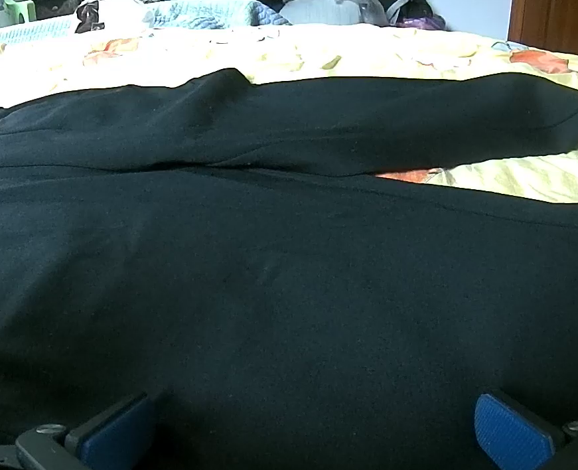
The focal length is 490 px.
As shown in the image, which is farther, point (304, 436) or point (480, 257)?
point (480, 257)

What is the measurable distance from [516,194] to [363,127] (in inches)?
3.99

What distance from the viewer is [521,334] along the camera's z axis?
0.540 feet

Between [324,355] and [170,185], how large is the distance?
14.3 cm

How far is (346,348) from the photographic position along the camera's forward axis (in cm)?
16.6

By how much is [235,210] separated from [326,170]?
0.201 ft

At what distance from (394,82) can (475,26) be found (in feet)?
7.281

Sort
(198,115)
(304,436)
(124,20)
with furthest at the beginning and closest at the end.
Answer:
1. (124,20)
2. (198,115)
3. (304,436)

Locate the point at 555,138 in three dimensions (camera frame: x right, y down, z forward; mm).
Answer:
(184, -71, 307)

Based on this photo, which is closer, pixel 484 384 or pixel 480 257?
pixel 484 384

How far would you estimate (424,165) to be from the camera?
28.5 cm

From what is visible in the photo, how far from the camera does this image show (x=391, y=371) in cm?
15.7

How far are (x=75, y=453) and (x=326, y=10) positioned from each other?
201.9 centimetres

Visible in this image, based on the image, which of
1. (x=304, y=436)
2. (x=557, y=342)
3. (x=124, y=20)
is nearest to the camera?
(x=304, y=436)

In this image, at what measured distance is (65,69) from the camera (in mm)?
562

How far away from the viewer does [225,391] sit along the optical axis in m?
0.153

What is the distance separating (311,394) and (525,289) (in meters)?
0.099

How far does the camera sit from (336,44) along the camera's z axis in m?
0.568

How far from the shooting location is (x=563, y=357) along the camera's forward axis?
153 millimetres

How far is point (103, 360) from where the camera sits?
164mm

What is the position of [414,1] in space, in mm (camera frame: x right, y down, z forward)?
(565, -1103, 2096)

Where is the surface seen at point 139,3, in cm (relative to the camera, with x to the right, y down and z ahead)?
(-32.4, -50.3, 96.0)
